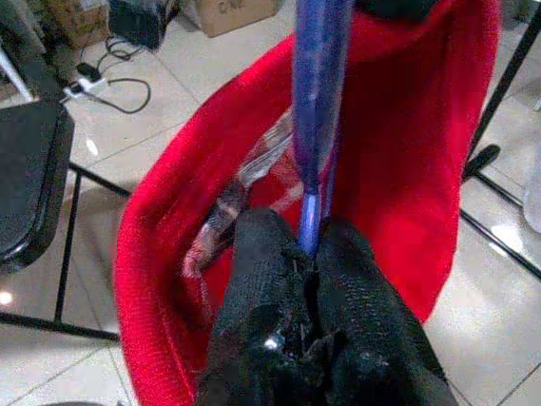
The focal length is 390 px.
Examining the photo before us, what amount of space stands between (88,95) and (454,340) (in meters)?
1.39

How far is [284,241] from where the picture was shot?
76mm

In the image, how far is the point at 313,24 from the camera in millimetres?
61

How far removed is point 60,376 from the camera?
0.83 metres

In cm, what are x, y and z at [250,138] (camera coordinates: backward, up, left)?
(-12.5, 2.1, 0.7)

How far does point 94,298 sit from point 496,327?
2.940ft

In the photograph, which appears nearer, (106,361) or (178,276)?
(178,276)

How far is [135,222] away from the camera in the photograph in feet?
0.38

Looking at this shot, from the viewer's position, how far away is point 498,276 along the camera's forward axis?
85.4cm

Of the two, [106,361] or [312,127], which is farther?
[106,361]

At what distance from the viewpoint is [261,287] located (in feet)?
0.21

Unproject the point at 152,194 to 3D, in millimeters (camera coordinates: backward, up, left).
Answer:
(-116, 3, 36)

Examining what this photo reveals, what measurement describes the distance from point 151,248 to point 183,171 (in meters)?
0.03

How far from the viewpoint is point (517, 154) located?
103.1cm

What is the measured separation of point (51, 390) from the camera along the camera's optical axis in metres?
0.82

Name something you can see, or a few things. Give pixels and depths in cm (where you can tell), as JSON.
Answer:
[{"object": "purple hanger", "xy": [314, 112]}, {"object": "dark chair seat", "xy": [8, 193], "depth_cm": 65.9}]

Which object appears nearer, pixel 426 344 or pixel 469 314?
pixel 426 344

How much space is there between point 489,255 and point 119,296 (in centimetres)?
95.1
